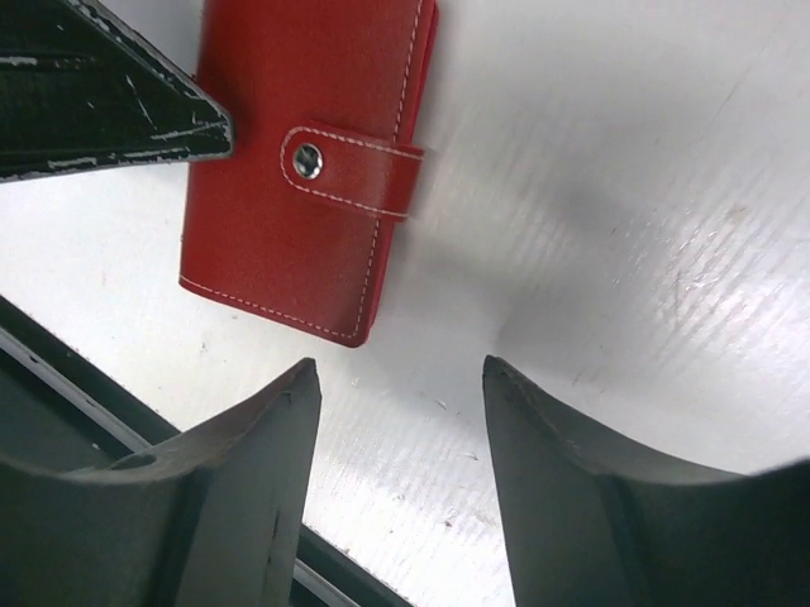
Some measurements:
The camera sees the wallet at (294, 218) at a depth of 15.1 centimeters.
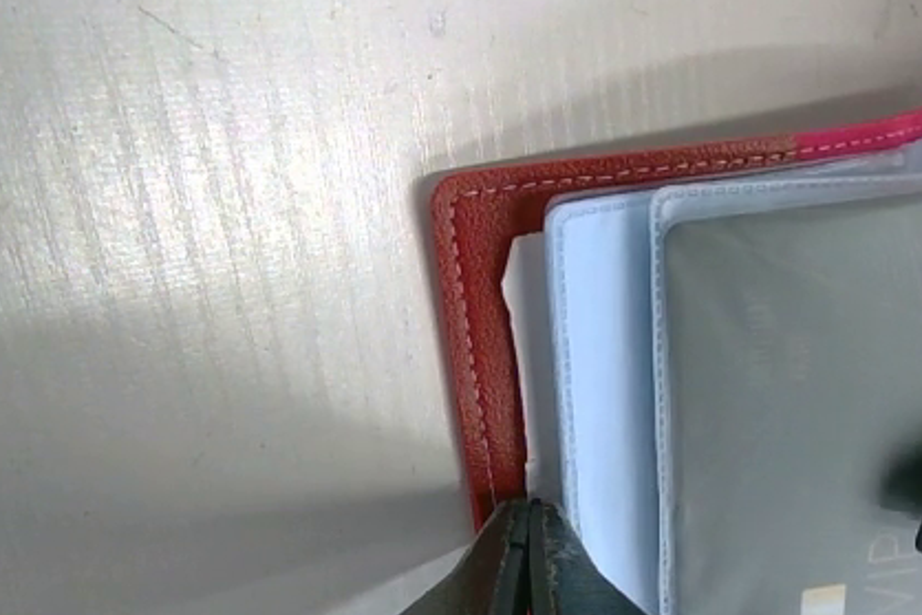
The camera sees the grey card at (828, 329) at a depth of 13.8 centimeters.
